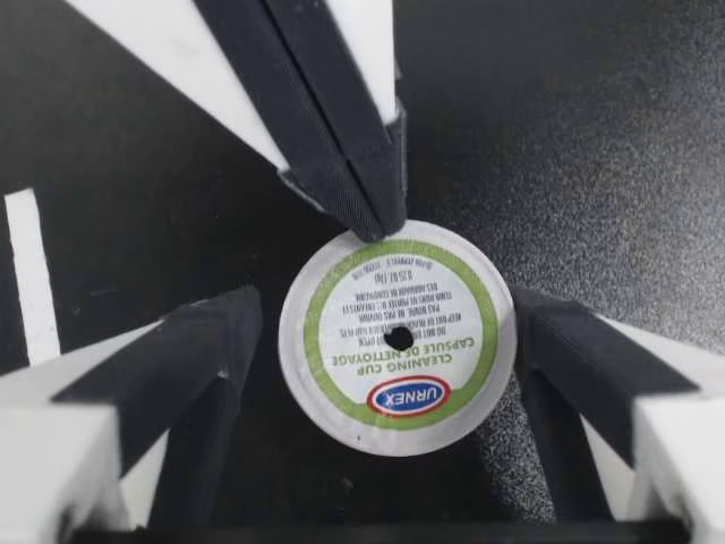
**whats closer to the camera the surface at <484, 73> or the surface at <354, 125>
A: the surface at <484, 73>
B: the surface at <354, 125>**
B

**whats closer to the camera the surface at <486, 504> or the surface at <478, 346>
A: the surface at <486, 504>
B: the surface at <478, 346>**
B

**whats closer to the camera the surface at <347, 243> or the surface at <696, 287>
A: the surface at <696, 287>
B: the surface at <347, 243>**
B

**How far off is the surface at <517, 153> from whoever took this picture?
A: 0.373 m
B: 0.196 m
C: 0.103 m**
B

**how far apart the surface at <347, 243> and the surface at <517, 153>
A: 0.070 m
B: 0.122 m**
A

